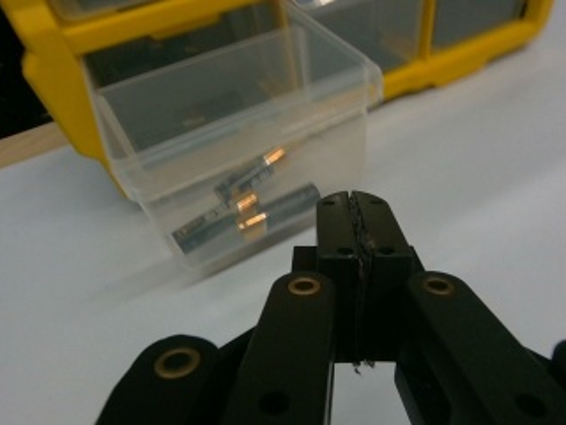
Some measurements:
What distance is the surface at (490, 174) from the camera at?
247 mm, roughly.
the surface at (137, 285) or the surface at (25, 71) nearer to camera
the surface at (25, 71)
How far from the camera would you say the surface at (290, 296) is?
Roughly 71 mm from the viewpoint.
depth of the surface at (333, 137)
Roughly 185 mm.
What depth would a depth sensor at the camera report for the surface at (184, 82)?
Close to 209 mm.
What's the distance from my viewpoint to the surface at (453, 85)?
The depth is 324 mm.
